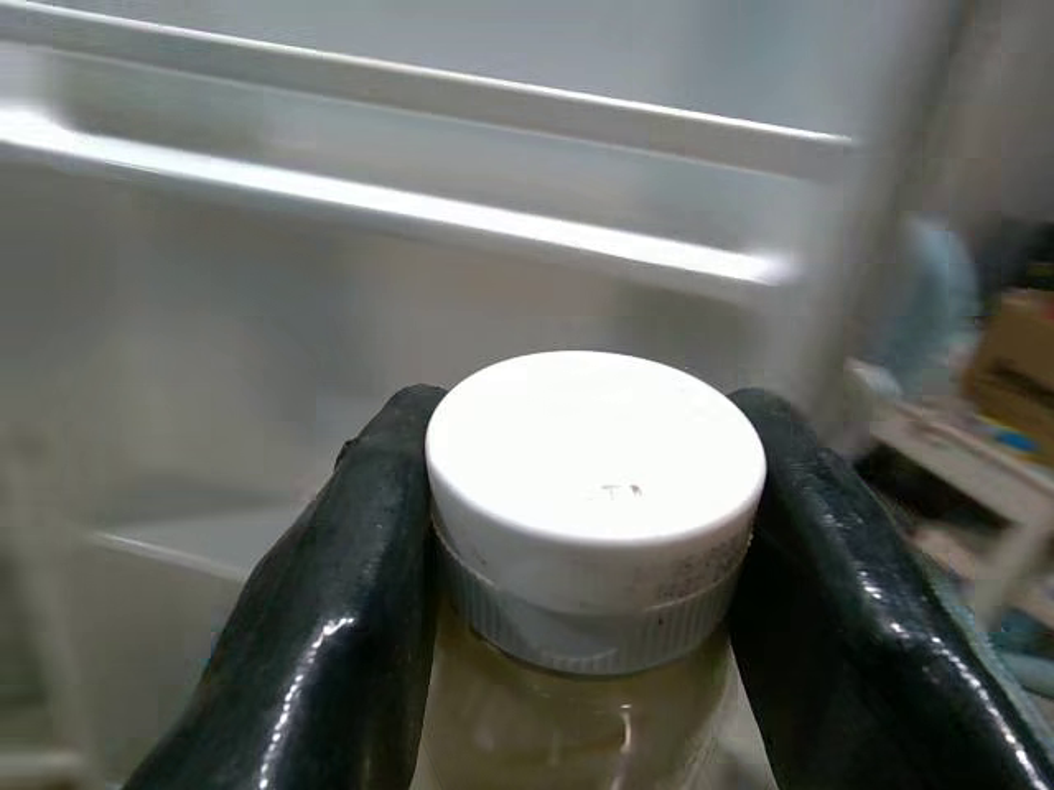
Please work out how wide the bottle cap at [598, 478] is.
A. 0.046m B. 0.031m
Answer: B
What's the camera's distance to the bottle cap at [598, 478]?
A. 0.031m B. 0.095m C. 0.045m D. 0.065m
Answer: D
